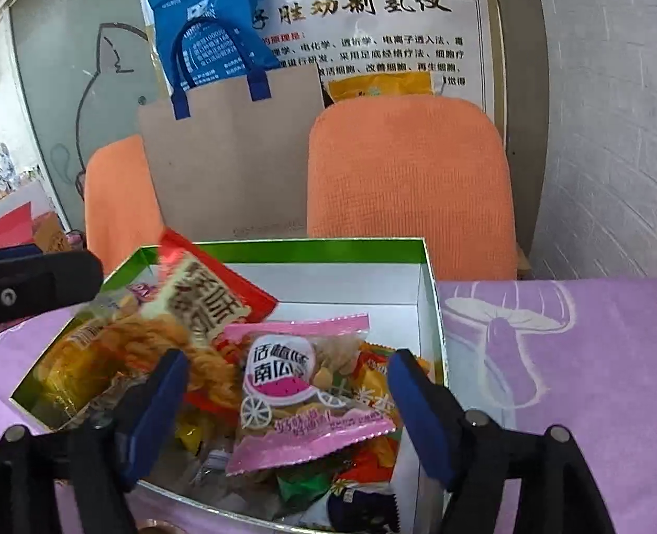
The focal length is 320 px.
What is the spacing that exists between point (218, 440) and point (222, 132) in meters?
0.60

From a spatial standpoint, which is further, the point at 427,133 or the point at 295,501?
the point at 427,133

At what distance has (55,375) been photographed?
0.503 ft

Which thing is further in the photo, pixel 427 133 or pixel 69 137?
pixel 69 137

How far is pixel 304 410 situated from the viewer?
13.7 cm

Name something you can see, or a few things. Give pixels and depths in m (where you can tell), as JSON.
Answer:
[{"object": "pink-edged seed packet", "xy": [301, 397], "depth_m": 0.142}, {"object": "green-rimmed white box", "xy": [426, 276]}]

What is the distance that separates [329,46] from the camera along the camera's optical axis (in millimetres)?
678

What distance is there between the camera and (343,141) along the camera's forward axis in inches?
19.74

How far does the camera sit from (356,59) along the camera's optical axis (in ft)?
2.26

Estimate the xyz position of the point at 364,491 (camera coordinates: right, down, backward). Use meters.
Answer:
(0.018, 0.093, -0.110)

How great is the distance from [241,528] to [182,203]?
0.69 metres

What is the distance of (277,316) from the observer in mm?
286

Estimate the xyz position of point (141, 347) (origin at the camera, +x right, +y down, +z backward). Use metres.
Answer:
(-0.097, 0.043, -0.144)

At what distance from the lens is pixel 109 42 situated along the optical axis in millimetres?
699

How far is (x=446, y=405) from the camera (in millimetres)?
81

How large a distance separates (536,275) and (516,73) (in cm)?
57.9

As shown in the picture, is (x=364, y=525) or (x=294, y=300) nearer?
(x=364, y=525)

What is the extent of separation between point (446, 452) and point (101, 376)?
0.716ft
